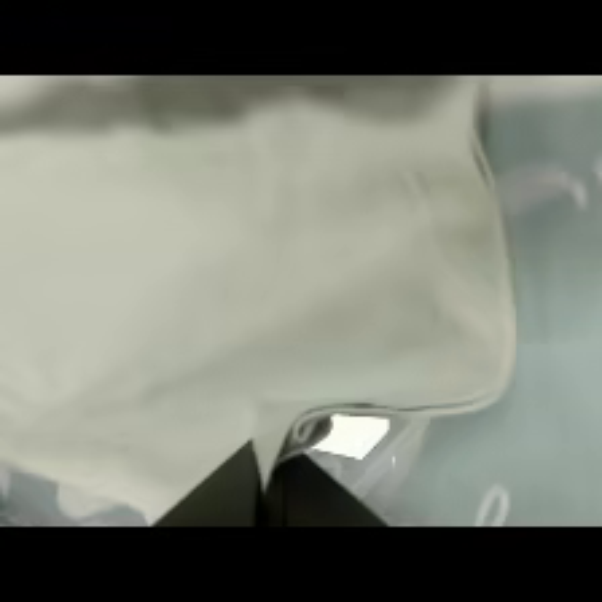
The depth of the surface at 568,296 is 16.7 cm.
The estimated depth of the surface at 541,417 from the camera is 18.8 cm.
From where the picture was taken, the surface at 549,455 is about 19.1 cm away.
From the viewpoint of this photo, the surface at 544,275 is 16.9 cm away.
